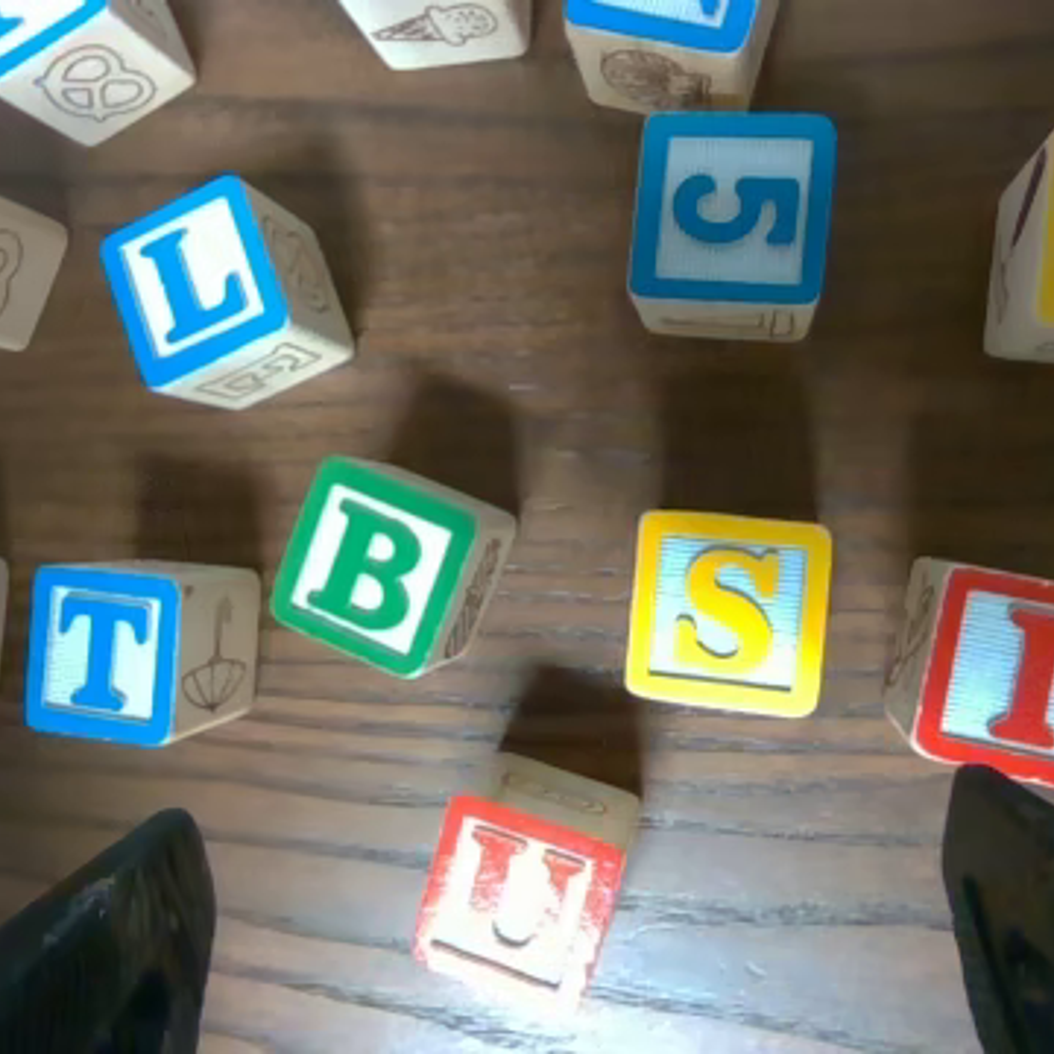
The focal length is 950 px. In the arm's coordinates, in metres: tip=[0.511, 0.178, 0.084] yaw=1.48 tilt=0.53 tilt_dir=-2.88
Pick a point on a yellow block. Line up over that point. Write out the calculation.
Yellow block: pixel (727, 619)
Where the gripper would land: (639, 734)
Error right in the picture ≈ 0.017 m
Error up in the picture ≈ 0.023 m
Picture right, in the arm's axes = (cos(yaw), sin(yaw)) = (cos(1.48), sin(1.48)) = (0.091, 0.996)
Picture up, in the arm's axes = (-sin(yaw), cos(yaw)) = (-0.996, 0.091)
Move = error right · picture right + error up · picture up = 0.017 · (0.091, 0.996) + 0.023 · (-0.996, 0.091) = (-0.021, 0.019) m
New position = tip + move = (0.511, 0.178) + (-0.021, 0.019) = (0.490, 0.197) m
Distance to move = √((-0.021)² + 0.019²) = 0.028 m
Lined up before the move (within 0.02 m)? 0.028 ≥ 0.02, so no
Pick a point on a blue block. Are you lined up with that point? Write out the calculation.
Blue block: pixel (103, 610)
Where the gripper would land: (639, 734)
Error right in the picture ≈ -0.092 m
Error up in the picture ≈ 0.023 m
Picture right, in the arm's axes = (cos(yaw), sin(yaw)) = (cos(1.48), sin(1.48)) = (0.091, 0.996)
Picture up, in the arm's axes = (-sin(yaw), cos(yaw)) = (-0.996, 0.091)
Move = error right · picture right + error up · picture up = -0.092 · (0.091, 0.996) + 0.023 · (-0.996, 0.091) = (-0.031, -0.090) m
New position = tip + move = (0.511, 0.178) + (-0.031, -0.090) = (0.480, 0.088) m
Distance to move = √((-0.031)² + (-0.090)²) = 0.095 m
Lined up (within 0.02 m)? 0.095 ≥ 0.02, so no
